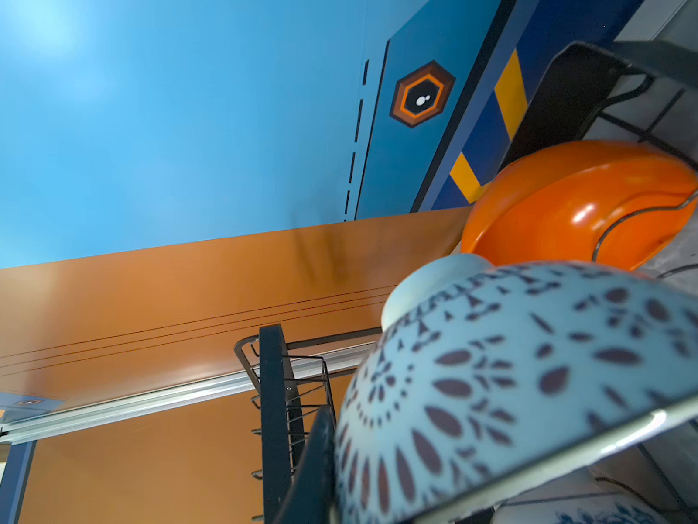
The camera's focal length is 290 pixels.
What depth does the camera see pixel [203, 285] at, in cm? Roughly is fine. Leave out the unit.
37
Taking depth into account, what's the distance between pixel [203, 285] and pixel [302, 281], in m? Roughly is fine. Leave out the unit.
0.13
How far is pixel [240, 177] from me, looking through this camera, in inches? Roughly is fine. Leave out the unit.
9
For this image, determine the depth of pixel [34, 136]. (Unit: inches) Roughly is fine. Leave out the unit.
7
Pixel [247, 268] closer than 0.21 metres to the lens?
No
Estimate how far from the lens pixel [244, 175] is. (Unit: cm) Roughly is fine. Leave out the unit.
23
